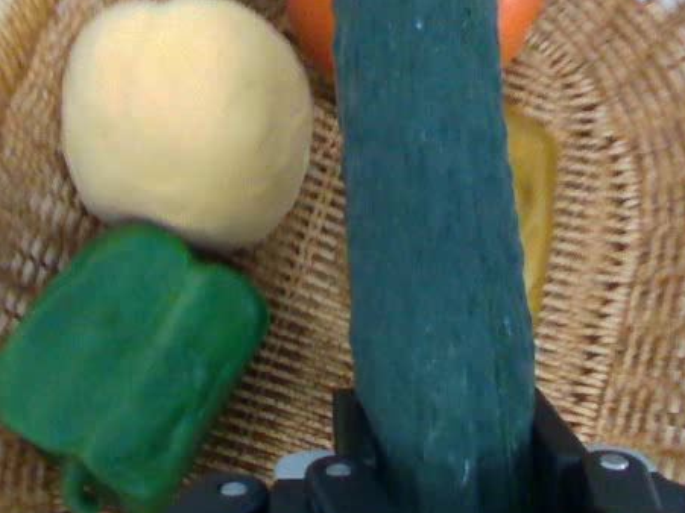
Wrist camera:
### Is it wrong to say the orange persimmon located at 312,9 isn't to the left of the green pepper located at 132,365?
no

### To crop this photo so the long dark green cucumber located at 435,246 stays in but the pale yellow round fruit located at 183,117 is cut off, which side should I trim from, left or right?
left

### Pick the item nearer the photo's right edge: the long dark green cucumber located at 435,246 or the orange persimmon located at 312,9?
the long dark green cucumber

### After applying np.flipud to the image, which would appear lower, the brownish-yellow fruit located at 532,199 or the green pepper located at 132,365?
the brownish-yellow fruit

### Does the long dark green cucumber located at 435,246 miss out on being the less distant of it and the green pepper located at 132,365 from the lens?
no

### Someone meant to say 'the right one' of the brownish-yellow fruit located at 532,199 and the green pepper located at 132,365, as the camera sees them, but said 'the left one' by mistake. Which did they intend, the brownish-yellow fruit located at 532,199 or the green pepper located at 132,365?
the brownish-yellow fruit

